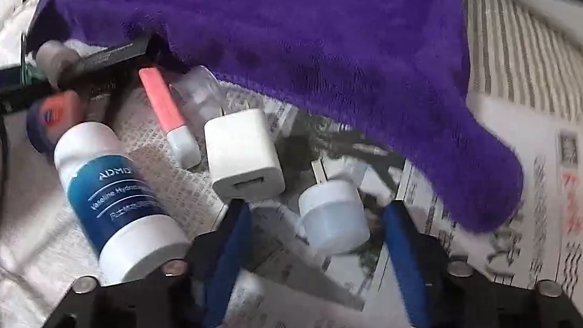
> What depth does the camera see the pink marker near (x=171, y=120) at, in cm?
I'd say 13.5 cm.
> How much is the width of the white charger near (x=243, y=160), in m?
Somewhere near 0.026 m.
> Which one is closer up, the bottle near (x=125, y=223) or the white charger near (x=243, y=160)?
I'd say the bottle.
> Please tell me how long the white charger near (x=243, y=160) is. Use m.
Probably 0.037 m.
